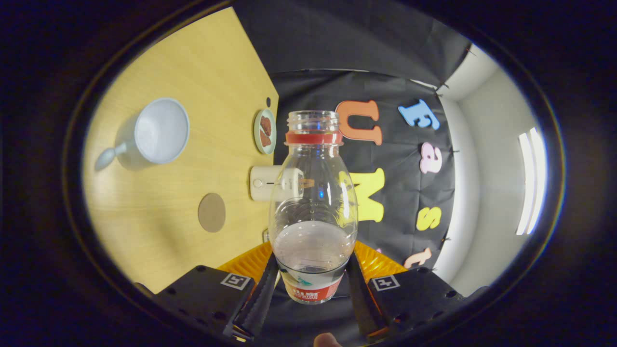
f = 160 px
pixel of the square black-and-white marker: (236,281)
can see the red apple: False.
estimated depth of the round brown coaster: 12 inches.
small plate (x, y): (264,131)
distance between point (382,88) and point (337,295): 70 inches.
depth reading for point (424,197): 37 inches.
